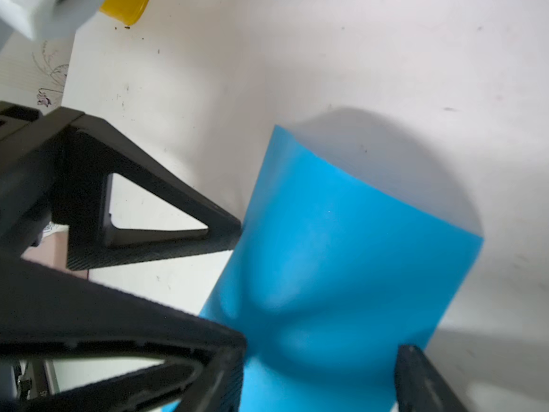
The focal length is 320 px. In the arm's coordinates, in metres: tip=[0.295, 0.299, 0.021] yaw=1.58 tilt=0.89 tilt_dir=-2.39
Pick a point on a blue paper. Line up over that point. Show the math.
Blue paper: at (337, 285)
Where the gripper would land: (334, 354)
Offset right in the image ≈ 0.001 m
Offset up in the image ≈ 0.021 m
Image right, in the arm's axes = (cos(yaw), sin(yaw)) = (cos(1.58), sin(1.58)) = (-0.009, 1.000)
Image up, in the arm's axes = (-sin(yaw), cos(yaw)) = (-1.000, -0.009)
Move = offset right × image right + offset up × image up = 0.001 × (-0.009, 1.000) + 0.021 × (-1.000, -0.009) = (-0.021, 0.001) m
Target = tip + move = (0.295, 0.299) + (-0.021, 0.001) = (0.274, 0.300) m
Length of the move = √((-0.021)² + 0.001²) = 0.021 m
Lined up before moving (within 0.02 m)? 0.021 ≥ 0.02, so no
